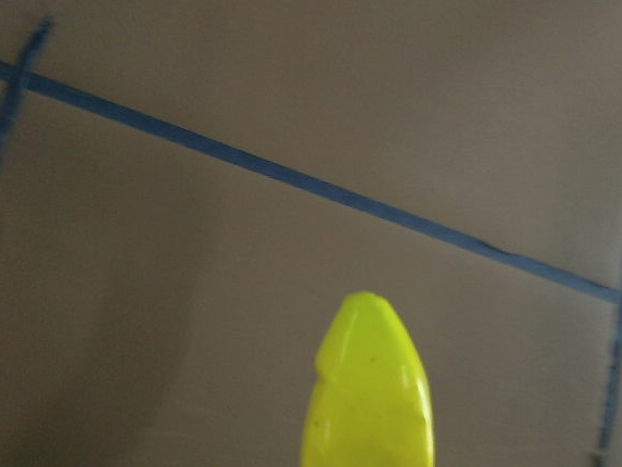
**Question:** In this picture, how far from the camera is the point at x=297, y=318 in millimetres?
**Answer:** about 301 millimetres

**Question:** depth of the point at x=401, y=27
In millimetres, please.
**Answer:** about 343 millimetres

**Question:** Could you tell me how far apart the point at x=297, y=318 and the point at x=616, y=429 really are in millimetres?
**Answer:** about 243 millimetres

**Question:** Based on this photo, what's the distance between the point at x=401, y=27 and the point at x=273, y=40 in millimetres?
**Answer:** about 90 millimetres

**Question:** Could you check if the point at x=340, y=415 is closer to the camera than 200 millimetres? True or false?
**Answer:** true

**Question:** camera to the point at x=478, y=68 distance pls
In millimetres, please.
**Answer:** about 354 millimetres

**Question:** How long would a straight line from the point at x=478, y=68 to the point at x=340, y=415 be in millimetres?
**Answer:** about 293 millimetres

